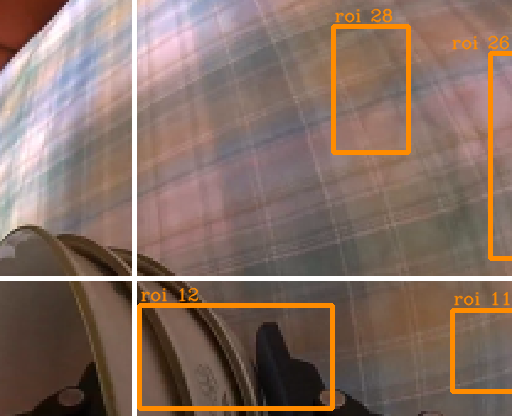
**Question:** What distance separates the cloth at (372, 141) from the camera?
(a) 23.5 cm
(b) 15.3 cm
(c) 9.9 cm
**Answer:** (b)

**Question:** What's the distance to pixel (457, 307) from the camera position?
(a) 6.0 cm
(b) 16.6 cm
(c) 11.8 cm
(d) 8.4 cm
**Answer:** (c)

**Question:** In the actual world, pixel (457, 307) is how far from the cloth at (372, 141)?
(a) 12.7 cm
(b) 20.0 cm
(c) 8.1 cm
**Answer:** (c)

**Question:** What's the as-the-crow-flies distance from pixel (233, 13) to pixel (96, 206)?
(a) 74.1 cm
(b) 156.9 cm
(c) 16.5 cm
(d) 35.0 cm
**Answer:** (c)

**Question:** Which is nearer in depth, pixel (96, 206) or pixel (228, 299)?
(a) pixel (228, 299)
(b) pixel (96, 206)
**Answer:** (a)

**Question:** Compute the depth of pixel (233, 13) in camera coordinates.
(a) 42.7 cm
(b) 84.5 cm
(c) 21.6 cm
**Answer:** (c)

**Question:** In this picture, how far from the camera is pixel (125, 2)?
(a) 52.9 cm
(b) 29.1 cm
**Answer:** (b)

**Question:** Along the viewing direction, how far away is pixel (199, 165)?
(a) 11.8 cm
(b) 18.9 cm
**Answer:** (b)

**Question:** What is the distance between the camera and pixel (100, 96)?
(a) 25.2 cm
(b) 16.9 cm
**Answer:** (a)

